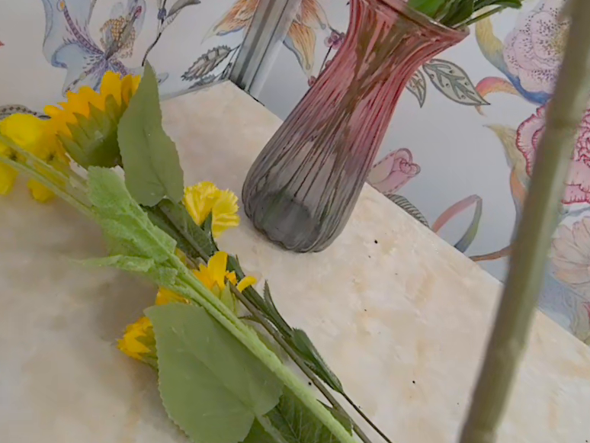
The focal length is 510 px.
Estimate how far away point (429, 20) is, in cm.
34.9
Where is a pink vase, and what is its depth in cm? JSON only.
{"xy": [312, 168], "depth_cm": 43.7}
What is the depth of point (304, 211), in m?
0.453
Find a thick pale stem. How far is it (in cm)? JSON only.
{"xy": [510, 342], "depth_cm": 6.6}
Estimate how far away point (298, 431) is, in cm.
31.2
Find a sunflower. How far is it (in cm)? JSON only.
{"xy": [88, 117], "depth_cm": 34.8}
